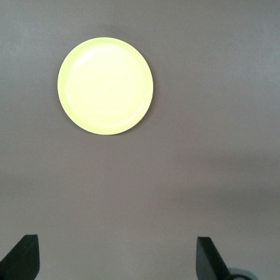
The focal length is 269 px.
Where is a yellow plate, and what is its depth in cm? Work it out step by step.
Pixel: (105, 85)
Opposite edges: (105, 37), (105, 134)
Size in pixels = 134 − 37 = 97 px
True size ≈ 18.6 cm
Distance from the camera = focal length × true size / size in pixels = 269 × 18.6 / 97 = 51.6 cm
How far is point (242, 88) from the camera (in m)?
0.531
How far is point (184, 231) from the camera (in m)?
0.599
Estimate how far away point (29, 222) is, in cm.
60.1
